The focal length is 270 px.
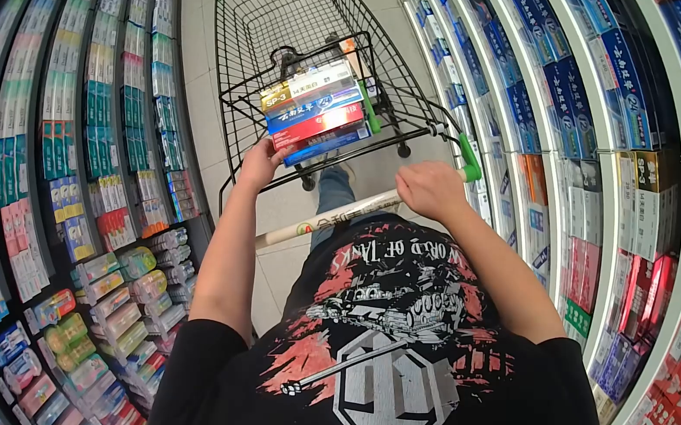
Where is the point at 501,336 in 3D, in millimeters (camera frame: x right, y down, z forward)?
(171, 130, 224)

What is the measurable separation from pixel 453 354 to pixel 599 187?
19.96 inches

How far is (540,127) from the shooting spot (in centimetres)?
51.8

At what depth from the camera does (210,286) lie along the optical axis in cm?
34.7

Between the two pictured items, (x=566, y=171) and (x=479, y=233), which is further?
(x=566, y=171)

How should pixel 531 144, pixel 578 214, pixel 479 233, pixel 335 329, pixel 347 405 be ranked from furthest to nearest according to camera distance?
pixel 531 144, pixel 578 214, pixel 479 233, pixel 335 329, pixel 347 405

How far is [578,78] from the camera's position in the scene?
33.0cm

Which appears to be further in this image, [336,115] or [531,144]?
[531,144]

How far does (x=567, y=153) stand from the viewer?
1.522 ft

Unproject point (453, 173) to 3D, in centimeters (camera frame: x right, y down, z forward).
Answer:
(19.0, -6.7, 42.1)

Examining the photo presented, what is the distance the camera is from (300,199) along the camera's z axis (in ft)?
4.32

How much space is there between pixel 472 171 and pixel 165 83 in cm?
154.3

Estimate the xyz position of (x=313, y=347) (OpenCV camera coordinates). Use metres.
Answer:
(-0.024, 0.115, 0.207)

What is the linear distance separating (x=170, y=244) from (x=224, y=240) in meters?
1.00

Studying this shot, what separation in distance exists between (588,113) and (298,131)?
2.079ft

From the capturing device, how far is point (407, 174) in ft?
1.44

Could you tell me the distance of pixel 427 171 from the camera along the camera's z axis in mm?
416

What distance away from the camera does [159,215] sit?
1.08 metres

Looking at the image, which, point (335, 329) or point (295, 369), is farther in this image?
point (335, 329)

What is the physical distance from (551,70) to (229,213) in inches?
29.90

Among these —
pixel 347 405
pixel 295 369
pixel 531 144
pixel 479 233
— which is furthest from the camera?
pixel 531 144

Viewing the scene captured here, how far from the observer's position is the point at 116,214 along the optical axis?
808 millimetres

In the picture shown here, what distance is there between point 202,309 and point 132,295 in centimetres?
99.6
